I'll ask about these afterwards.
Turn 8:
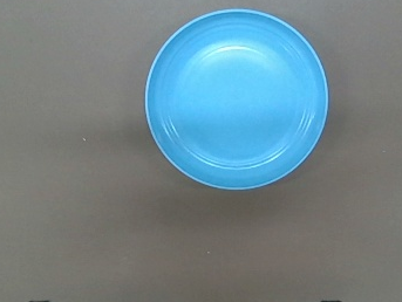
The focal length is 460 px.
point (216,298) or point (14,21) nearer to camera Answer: Point (14,21) sits closer.
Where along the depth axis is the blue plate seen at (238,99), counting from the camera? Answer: 19.8 inches from the camera.
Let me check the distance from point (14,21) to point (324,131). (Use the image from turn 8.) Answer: I'd say 14.4 inches.
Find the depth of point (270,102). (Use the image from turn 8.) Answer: The depth is 19.8 inches.
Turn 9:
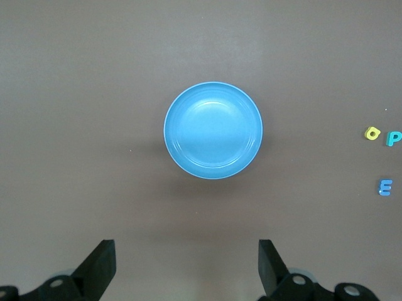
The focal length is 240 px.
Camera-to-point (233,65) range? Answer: The camera is 18.8 inches from point (233,65).
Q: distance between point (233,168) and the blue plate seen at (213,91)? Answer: About 6.4 inches.
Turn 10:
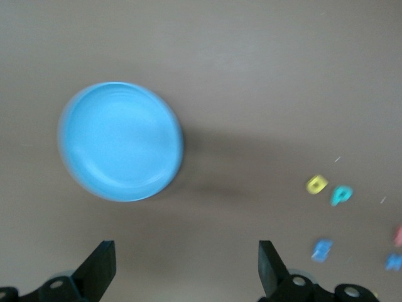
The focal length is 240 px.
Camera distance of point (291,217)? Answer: The depth is 17.0 inches.
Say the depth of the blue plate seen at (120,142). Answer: Maybe 16.1 inches.
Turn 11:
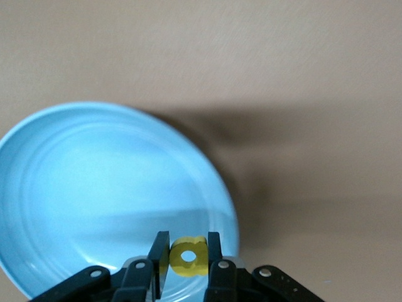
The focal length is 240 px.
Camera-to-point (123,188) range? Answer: 7.4 inches or so.
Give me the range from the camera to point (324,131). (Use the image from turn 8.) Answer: Its depth is about 20.3 inches.
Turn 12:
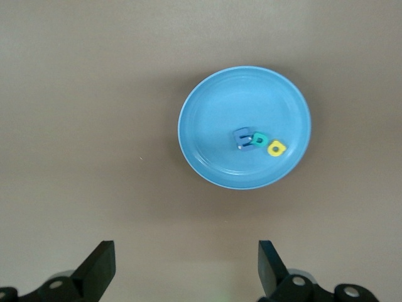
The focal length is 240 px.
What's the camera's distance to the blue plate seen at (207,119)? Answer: Somewhere near 14.9 inches.
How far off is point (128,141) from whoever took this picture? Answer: That's 16.2 inches.
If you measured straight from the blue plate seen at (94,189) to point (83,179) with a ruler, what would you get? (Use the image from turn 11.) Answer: That's roughly 0.4 inches.
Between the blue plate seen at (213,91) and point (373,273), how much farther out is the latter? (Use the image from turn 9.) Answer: Roughly 4.1 inches farther from the camera.
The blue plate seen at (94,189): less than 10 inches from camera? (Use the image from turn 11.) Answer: Yes
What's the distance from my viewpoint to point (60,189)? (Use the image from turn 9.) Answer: Maybe 21.4 inches.
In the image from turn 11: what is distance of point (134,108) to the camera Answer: Approximately 7.0 inches.
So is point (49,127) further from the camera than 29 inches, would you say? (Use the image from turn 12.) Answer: No
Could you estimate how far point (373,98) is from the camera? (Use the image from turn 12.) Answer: About 14.0 inches from the camera.
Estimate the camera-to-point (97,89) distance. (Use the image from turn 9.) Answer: Close to 19.3 inches.
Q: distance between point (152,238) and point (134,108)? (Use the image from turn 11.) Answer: 4.1 inches
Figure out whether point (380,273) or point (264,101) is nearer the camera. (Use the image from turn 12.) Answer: Point (264,101), it seems.
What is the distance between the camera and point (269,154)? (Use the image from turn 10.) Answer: The camera is 16.0 inches from point (269,154).
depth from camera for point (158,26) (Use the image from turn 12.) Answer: About 13.2 inches from the camera.
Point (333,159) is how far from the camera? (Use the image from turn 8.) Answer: Around 20.6 inches.
